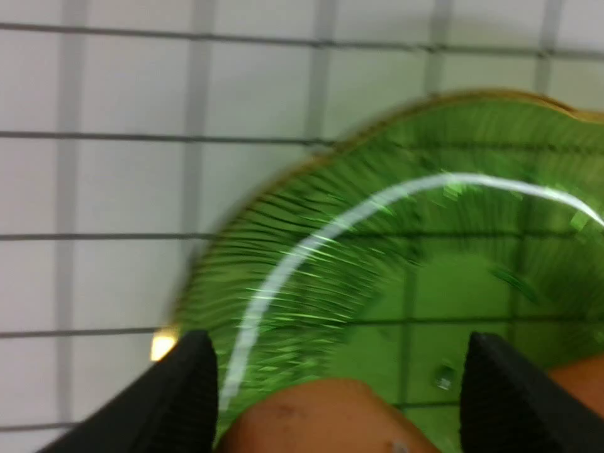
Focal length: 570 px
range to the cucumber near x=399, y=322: Not in this picture
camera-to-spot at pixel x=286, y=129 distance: 23 centimeters
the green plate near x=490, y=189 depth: 23 centimeters
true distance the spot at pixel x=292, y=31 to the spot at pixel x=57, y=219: 12 centimeters
